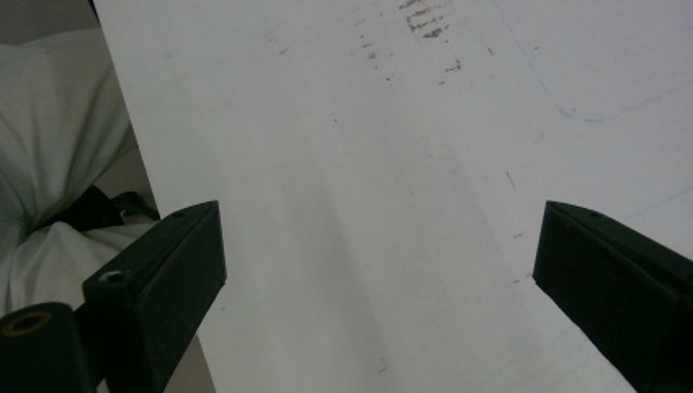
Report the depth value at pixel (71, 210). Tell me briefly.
It's roughly 0.457m from the lens.

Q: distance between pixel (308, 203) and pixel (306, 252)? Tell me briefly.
My estimate is 0.034m.

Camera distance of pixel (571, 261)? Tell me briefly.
Roughly 0.082m.

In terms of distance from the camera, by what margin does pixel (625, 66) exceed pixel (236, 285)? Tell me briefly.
0.054m.

